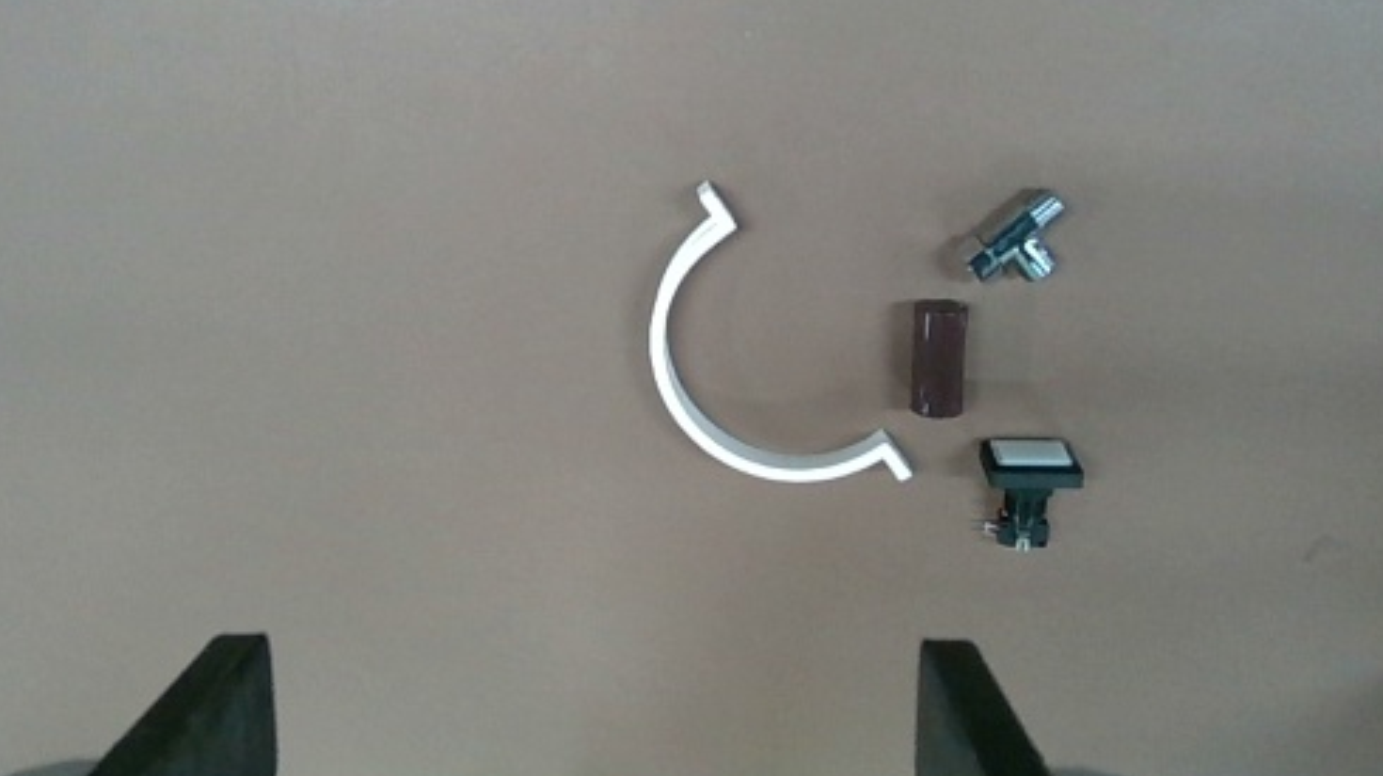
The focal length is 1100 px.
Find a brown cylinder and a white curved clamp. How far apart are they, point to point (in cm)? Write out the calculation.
Brown cylinder: pixel (941, 320), depth ≈ 58.7 cm
White curved clamp: pixel (876, 447), depth ≈ 61.2 cm
Offset in the image plane ≈ 7.8 cm
Depth offset = 61.2 - 58.7 = 2.5 cm
Straight-line distance = √(offset in the image plane² + depth offset²) = √(7.8² + 2.5²) = 8.2 cm
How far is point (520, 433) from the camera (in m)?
0.647
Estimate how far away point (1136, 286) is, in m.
0.601
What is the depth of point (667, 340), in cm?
62.7
